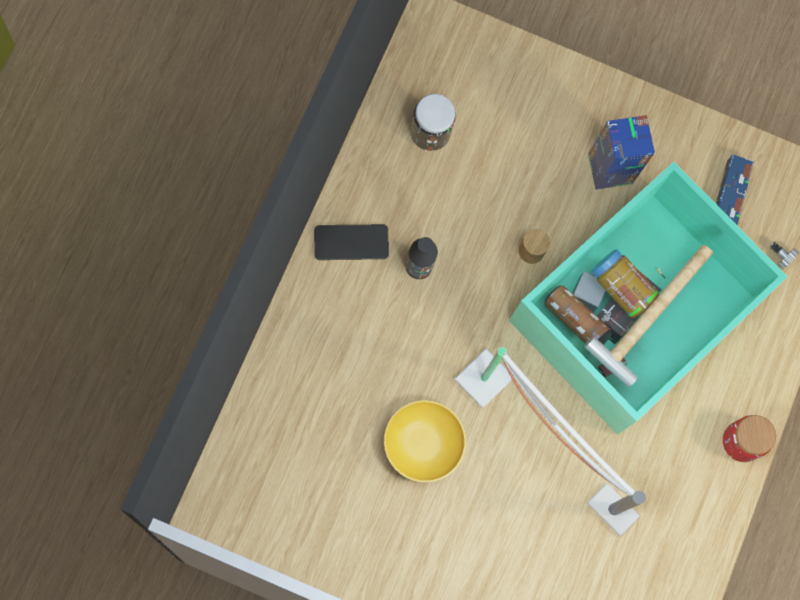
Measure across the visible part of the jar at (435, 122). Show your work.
True size ≈ 7.6 cm
Edge pixels: (413, 117), (452, 127)
Apparent size = √((452 − 413)² + (127 − 117)²) = 40 px
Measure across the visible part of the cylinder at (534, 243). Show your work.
True size ≈ 7.0 cm
Edge pixels: (524, 261), (542, 231)
Apparent size = √((542 − 524)² + (261 − 231)²) = 35 px
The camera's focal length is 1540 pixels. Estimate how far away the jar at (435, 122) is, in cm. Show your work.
Depth = focal length × true size / apparent size = 1540 × 7.6 / 40 = 292.6 cm
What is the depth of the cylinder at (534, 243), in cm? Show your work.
Depth = focal length × true size / apparent size = 1540 × 7.0 / 35 = 308.0 cm
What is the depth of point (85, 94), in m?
3.709
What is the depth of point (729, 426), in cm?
291.7
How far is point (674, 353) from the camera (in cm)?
296.8
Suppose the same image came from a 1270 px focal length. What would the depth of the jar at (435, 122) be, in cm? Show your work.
Depth = focal length × true size / apparent size = 1270 × 7.6 / 40 = 241.3 cm
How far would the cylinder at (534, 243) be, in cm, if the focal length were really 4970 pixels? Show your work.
Depth = focal length × true size / apparent size = 4970 × 7.0 / 35 = 994.0 cm
